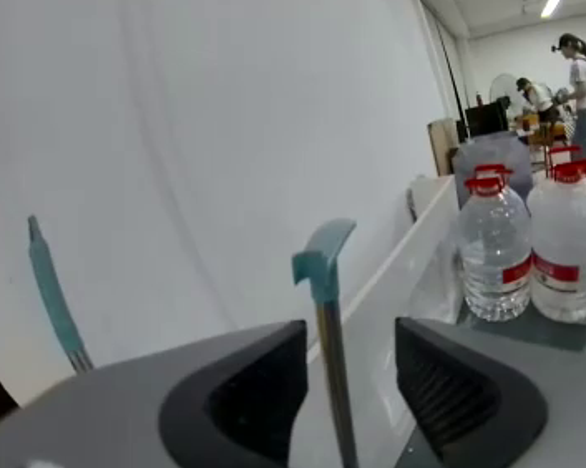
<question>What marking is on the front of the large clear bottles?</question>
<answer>A red and white label</answer>
<question>What's the camera's distance to the point at [236, 27]?</question>
<answer>I'd say 43.4 cm.</answer>
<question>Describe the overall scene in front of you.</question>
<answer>Your two dark gripper fingers are in the foreground, with a metal-shafted tool with a teal end upright between them and another teal-ended item off to the left. A large plain white surface fills much of the view, and big clear plastic bottles with red caps and handles stand on the right. Farther back, people are standing in a room with a ceiling light and a fan.</answer>
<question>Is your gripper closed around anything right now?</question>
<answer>No, its fingers are open</answer>
